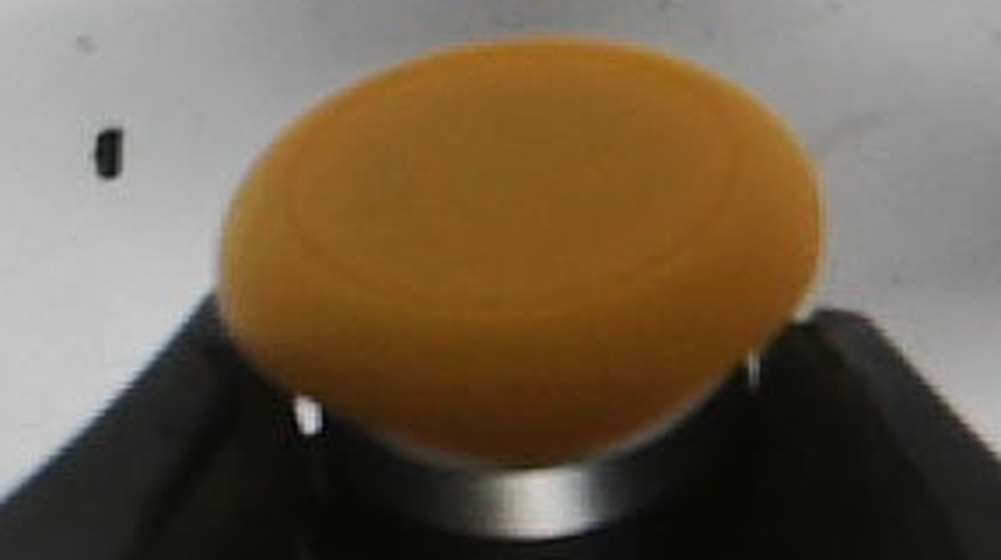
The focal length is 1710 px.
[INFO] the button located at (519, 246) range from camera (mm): 102
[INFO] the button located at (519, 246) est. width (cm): 3.8
